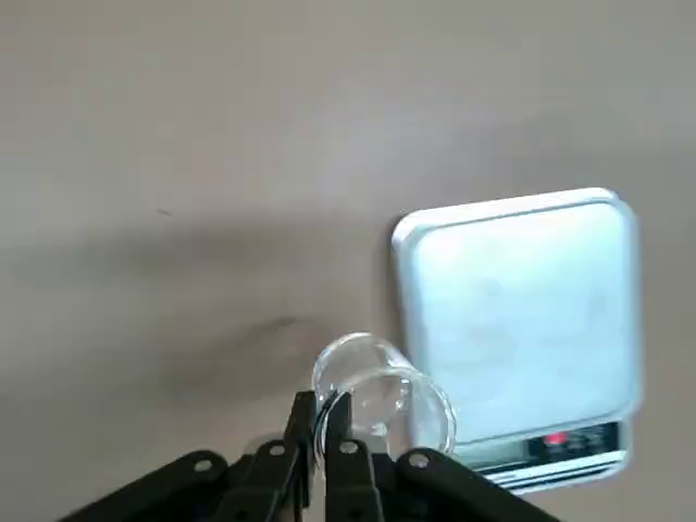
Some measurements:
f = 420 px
| true distance the spot at pixel (317, 150) to the spot at pixel (600, 119) | 7.3 inches |
| camera range to the spot at pixel (35, 473) | 10.6 inches |
| the spot at pixel (171, 381) range from camera | 10.6 inches |
| range the spot at pixel (134, 283) to the spot at pixel (138, 89) | 4.5 inches |
| the spot at pixel (134, 283) observed depth | 10.2 inches |
| lens-to-spot at pixel (138, 89) distance | 9.5 inches |
| the spot at pixel (317, 150) observed depth | 10.2 inches |
| viewer distance to the spot at pixel (250, 197) | 10.2 inches |
